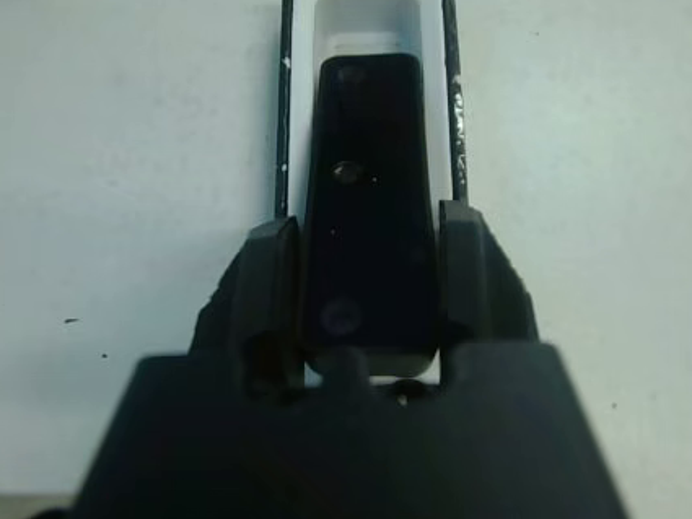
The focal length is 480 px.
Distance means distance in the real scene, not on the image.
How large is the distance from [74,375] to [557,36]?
0.621 feet

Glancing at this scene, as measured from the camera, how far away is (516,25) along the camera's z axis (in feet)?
0.54

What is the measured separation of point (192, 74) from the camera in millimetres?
163

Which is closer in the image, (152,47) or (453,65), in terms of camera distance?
(453,65)

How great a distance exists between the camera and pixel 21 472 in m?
0.14

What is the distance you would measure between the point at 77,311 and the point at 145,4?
108mm

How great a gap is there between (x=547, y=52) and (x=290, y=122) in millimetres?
97

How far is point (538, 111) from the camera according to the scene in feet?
0.52

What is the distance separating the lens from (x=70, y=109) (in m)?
0.16

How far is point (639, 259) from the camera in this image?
14.7 centimetres

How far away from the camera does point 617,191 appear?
0.497ft

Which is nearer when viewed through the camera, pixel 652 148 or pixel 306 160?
pixel 306 160

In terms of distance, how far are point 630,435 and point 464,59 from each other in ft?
0.42

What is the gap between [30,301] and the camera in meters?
0.15

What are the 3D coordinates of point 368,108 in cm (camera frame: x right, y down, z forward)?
(0.6, -3.8, 12.1)

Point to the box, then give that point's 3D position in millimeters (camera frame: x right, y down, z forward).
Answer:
(287,67), at (-17, -55, 136)

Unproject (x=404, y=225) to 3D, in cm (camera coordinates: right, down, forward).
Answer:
(1.2, -0.7, 10.1)
